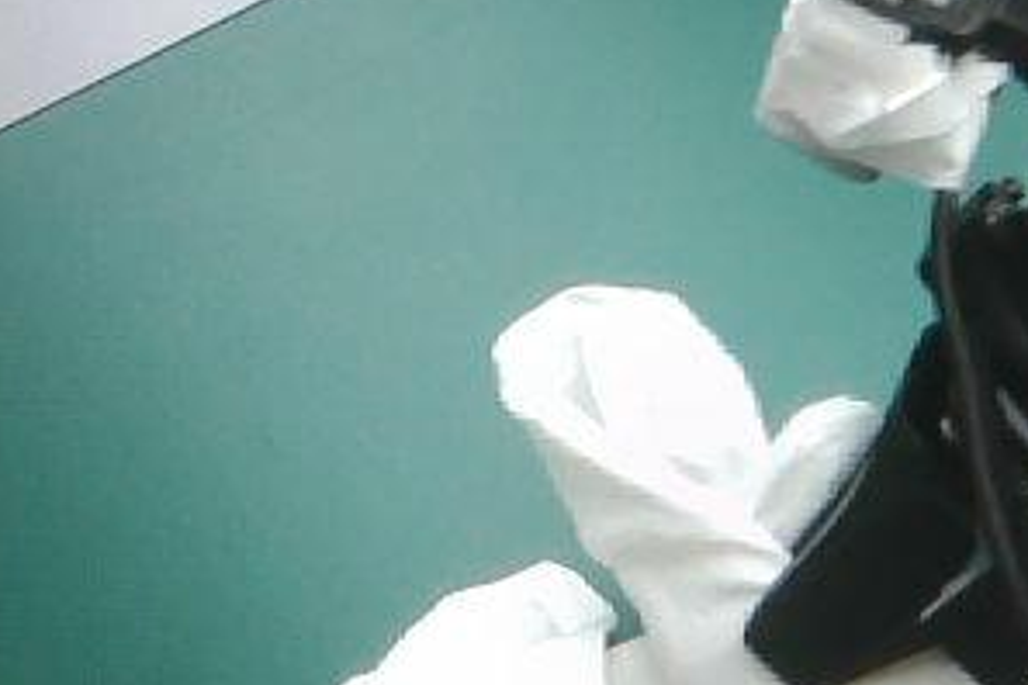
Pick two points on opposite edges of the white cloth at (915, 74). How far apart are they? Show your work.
Real size ≈ 3.8 cm
Edge pixels: (784, 19), (988, 105)
Size in pixels = sqrt((988 - 784)^2 + (105 - 19)^2) = 221 px
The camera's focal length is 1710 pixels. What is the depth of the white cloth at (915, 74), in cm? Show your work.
Depth = focal length * real size / size in pixels = 1710 * 3.8 / 221 = 29.4 cm
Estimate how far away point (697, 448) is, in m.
0.381
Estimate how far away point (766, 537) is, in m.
0.373
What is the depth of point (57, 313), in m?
0.585
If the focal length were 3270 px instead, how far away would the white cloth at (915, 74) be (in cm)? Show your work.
Depth = focal length * real size / size in pixels = 3270 * 3.8 / 221 = 56.2 cm
